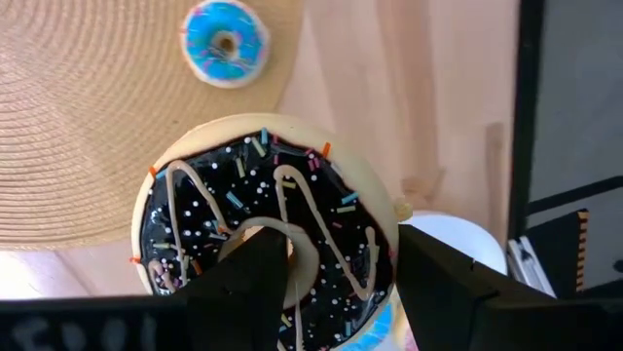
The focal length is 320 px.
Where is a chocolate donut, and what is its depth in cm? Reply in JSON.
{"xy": [256, 171], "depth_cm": 8.0}
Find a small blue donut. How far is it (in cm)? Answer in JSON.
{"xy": [224, 35], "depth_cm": 17.9}
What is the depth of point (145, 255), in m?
0.09
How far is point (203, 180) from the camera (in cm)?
8.1
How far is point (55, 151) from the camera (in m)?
0.21
